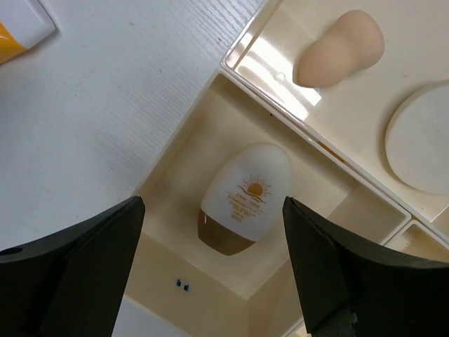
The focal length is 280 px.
To reach the cream box near <309, 133> from the image centre, should the gripper move towards or away from the image's left edge?
A) towards
B) away from
B) away from

Which half of the photo would you search to find the part of the cream box near <309, 133>, left or right?
A) left
B) right
B) right

